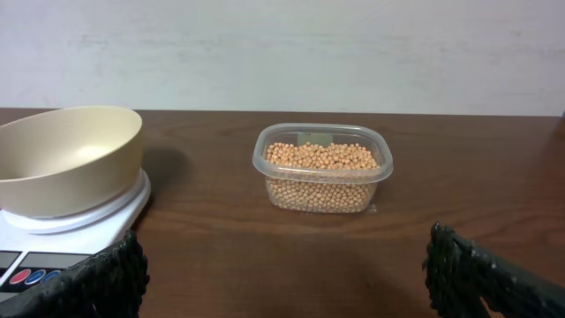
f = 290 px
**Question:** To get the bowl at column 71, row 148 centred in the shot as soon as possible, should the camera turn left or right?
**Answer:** left

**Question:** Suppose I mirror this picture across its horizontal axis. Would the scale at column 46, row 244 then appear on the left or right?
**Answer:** left

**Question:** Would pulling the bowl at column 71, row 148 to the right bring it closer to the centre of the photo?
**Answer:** yes

